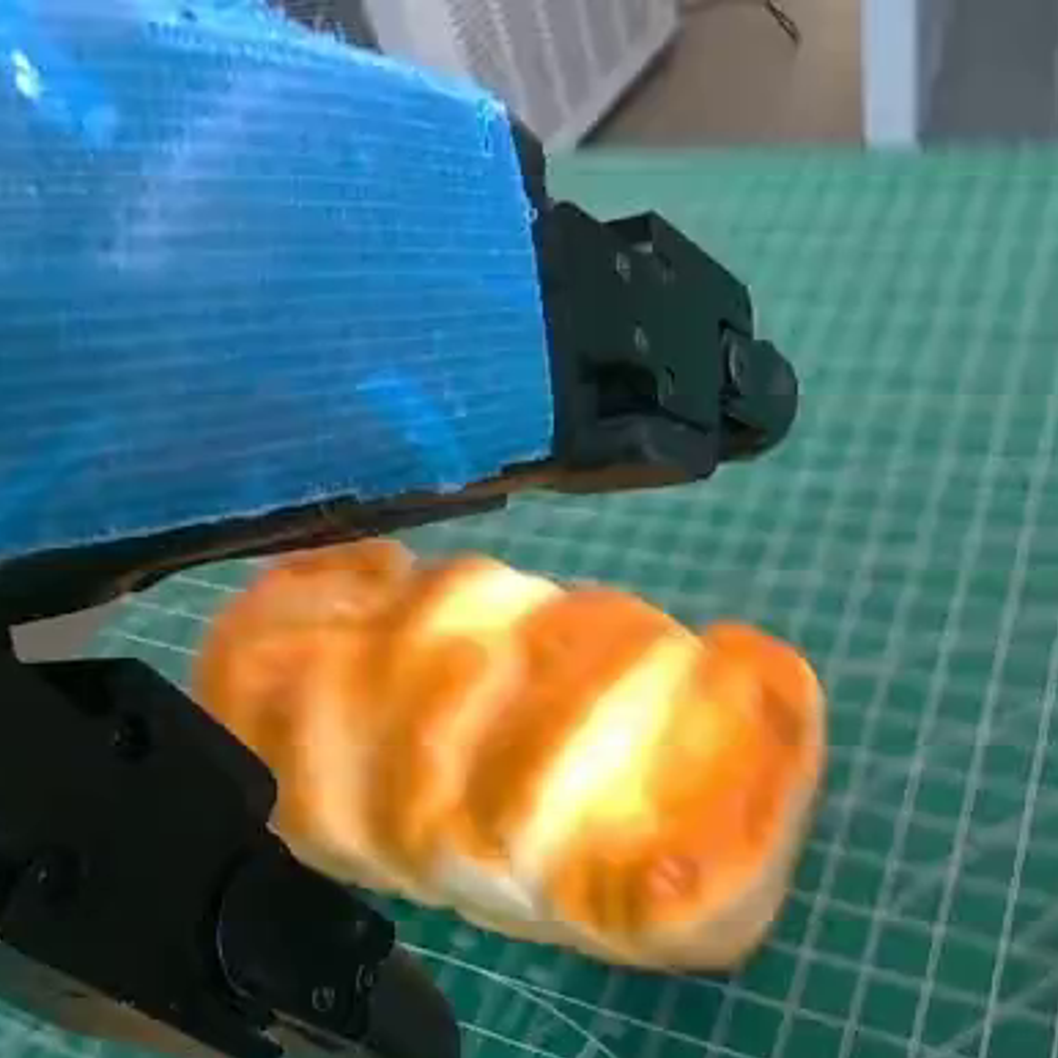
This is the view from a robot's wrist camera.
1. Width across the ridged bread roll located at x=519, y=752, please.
5.6 cm
